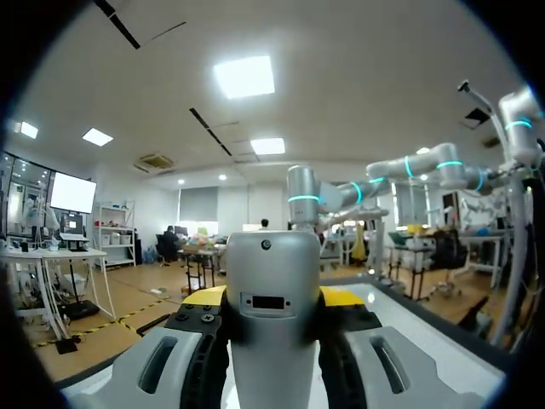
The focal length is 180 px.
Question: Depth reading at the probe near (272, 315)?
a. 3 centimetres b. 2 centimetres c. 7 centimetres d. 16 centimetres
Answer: c

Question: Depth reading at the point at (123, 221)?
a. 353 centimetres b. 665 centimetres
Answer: a

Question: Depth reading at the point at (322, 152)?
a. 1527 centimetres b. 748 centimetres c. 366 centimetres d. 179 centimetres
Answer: c

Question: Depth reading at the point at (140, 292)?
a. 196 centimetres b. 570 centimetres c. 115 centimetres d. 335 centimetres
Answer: a

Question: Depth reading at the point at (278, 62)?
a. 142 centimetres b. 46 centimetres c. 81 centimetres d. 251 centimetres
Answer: a

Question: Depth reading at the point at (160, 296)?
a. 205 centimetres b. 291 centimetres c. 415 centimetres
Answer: a

